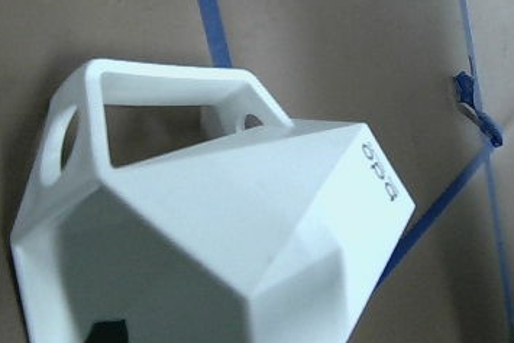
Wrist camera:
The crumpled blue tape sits 42.5 centimetres from the camera.
